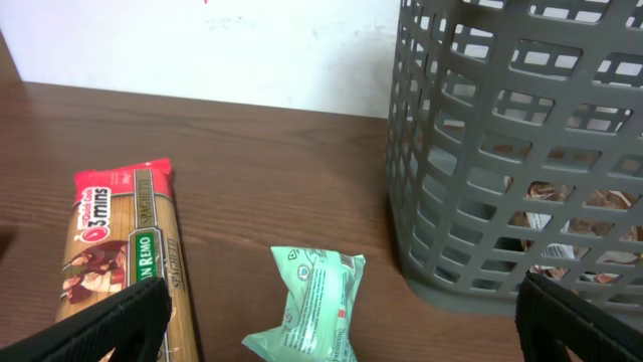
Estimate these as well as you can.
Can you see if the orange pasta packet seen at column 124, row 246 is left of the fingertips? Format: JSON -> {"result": true}
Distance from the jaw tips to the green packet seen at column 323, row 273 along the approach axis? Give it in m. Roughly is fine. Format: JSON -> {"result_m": 0.12}
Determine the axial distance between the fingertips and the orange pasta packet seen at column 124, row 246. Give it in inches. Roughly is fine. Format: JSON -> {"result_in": 5}
